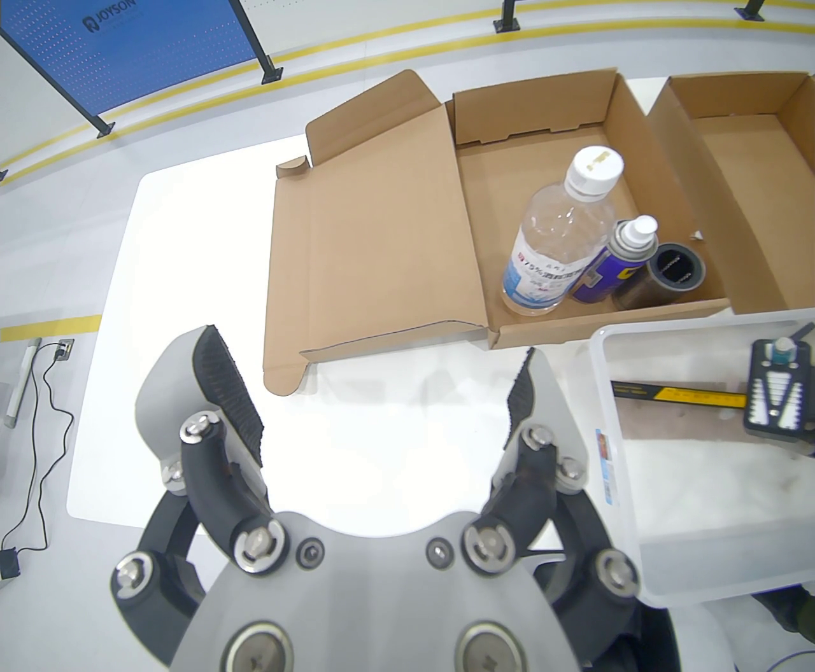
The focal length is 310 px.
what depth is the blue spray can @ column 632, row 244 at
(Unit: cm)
24.5 cm
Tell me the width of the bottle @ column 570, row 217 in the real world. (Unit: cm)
6.3 cm
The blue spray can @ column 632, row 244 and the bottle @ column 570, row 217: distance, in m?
0.082 m
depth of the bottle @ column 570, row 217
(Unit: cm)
21.2 cm
